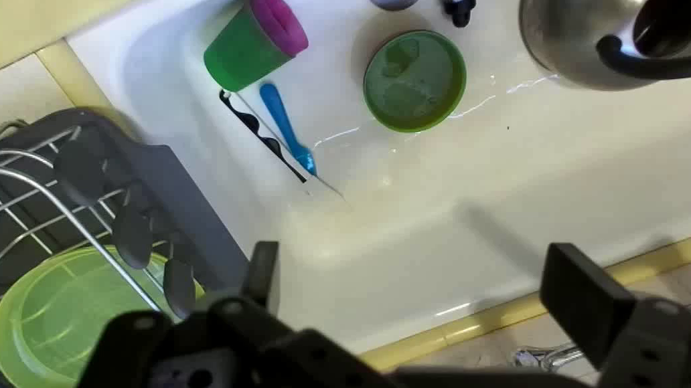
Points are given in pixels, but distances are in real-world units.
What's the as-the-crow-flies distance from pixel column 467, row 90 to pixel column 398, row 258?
About 27.3 centimetres
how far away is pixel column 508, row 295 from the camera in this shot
About 83.5 centimetres
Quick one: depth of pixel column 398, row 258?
About 76.5 centimetres
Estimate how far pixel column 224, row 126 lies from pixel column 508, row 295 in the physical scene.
About 54.1 centimetres
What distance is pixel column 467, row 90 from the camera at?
About 63.9 centimetres
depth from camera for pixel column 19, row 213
About 40.5 centimetres
